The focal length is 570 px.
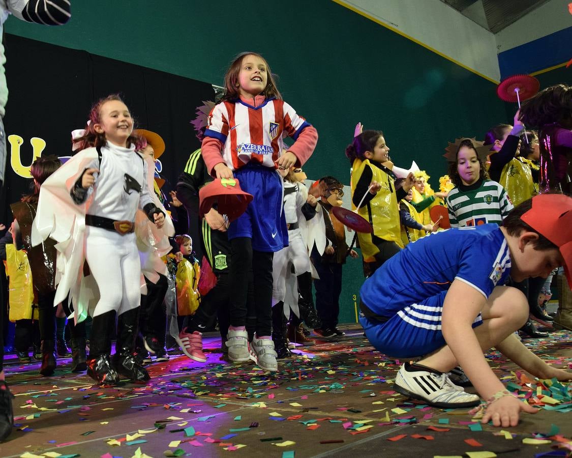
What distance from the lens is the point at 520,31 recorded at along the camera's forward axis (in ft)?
44.0

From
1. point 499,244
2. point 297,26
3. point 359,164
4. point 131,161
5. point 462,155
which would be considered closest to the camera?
point 499,244

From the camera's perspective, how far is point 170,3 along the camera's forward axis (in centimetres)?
743

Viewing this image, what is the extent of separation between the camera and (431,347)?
1823mm

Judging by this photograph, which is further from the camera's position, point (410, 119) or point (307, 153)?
point (410, 119)

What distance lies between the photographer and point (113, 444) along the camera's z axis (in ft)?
4.67

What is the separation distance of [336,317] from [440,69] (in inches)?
312

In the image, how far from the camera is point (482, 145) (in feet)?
14.6

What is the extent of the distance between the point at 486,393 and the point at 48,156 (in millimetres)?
3293

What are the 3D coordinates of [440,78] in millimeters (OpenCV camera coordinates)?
(3228, -3158, 12000)

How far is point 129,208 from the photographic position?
289 centimetres

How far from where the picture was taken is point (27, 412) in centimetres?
202

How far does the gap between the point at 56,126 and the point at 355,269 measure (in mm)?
5346

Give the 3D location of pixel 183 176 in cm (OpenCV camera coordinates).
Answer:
(-66, -34, 369)

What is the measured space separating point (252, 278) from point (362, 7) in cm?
823

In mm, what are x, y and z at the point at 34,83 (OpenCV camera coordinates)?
(-2619, -1511, 5961)

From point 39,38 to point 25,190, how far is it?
68.1 inches

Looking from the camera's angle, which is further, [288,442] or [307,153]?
[307,153]

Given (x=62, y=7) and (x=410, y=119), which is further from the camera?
(x=410, y=119)

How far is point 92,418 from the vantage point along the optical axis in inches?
71.2

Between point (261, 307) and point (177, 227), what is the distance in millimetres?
1709

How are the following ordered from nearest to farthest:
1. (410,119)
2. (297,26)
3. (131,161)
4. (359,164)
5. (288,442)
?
(288,442), (131,161), (359,164), (297,26), (410,119)

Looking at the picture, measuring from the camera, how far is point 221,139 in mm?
3129
